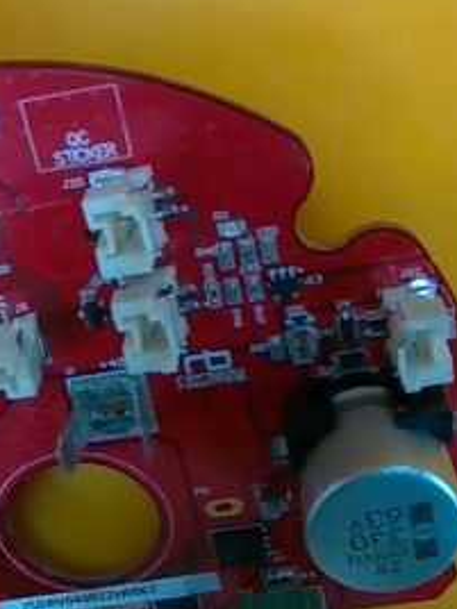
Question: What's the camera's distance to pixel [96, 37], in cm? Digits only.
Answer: 9.6

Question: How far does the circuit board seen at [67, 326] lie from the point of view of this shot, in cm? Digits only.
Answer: 9.3

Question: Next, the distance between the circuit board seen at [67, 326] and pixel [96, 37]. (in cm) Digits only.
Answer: 3.1

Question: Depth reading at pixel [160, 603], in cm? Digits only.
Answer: 11.1

